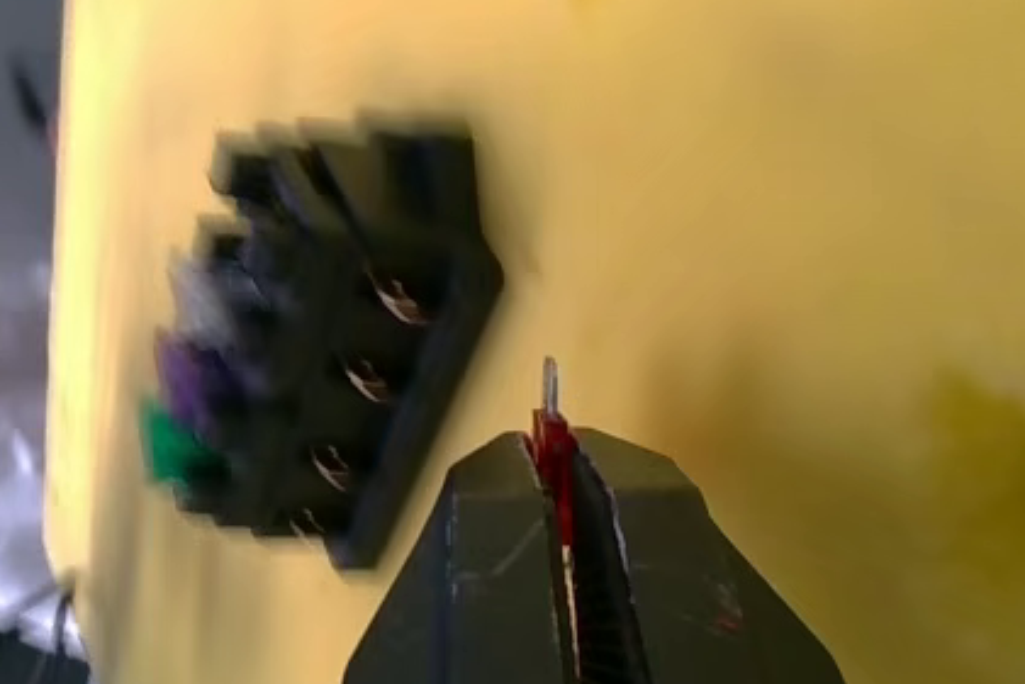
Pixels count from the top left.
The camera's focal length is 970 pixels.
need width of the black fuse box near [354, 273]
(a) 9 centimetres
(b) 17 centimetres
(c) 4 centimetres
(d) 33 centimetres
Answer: c
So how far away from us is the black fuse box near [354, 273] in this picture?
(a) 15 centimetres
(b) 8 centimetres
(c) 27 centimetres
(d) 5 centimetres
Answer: a
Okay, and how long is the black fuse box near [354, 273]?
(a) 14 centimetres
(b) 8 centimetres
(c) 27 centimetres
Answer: b
